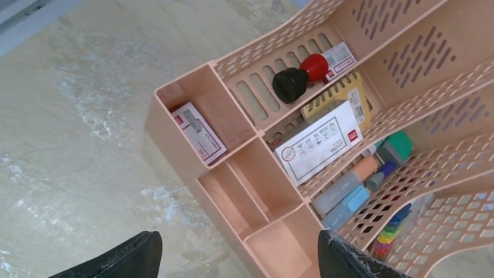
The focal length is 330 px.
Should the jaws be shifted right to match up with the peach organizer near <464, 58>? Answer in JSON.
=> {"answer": true}
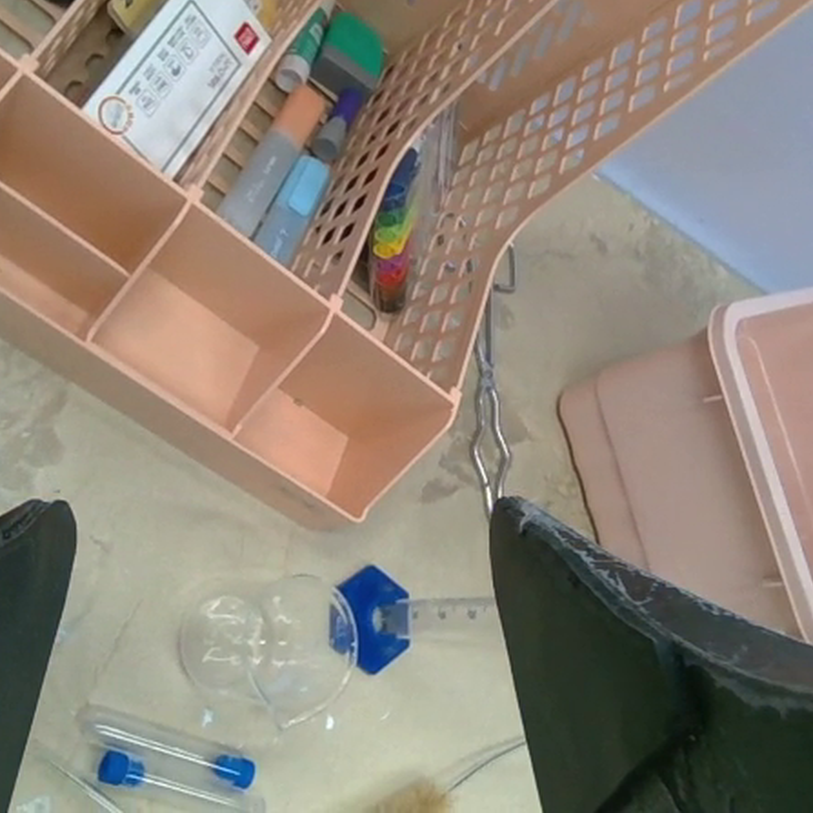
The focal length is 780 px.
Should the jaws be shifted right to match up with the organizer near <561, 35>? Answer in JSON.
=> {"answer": true}
